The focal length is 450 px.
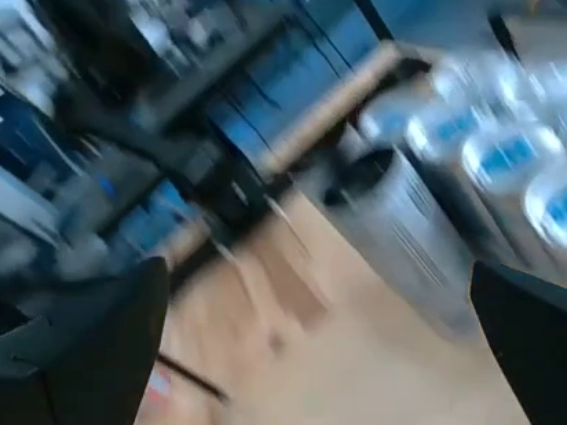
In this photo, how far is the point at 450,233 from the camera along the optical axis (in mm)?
277

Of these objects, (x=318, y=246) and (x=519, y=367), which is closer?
(x=519, y=367)

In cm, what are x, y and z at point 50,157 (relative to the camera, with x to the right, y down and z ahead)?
(-169.3, -40.2, 323.8)

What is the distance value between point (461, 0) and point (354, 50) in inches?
29.35

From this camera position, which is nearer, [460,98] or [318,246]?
[460,98]

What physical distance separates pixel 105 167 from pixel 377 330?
3.933 feet

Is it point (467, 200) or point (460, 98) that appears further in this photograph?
point (460, 98)

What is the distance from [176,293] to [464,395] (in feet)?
1.75

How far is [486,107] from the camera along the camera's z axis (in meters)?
0.27

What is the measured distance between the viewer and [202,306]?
0.67 metres

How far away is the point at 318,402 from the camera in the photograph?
373 millimetres

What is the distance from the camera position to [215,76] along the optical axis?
1004 millimetres

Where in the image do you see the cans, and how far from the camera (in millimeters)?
(529, 158), 219 millimeters

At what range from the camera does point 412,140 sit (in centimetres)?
29.0

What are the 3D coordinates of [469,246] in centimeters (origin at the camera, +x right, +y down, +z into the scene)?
(12.5, 2.3, 29.7)

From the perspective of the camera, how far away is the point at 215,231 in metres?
0.73

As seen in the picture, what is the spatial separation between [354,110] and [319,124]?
0.07m

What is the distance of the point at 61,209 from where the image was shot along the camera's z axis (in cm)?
302.3
